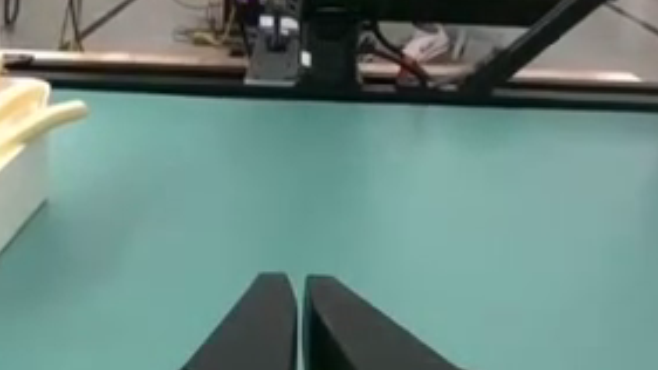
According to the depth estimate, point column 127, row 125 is 66.5 centimetres from the camera.
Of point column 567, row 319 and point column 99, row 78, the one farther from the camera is point column 99, row 78.
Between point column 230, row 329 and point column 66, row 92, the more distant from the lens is point column 66, row 92.
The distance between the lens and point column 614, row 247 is 52.0 centimetres.
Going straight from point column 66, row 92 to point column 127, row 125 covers 11.7 centimetres.
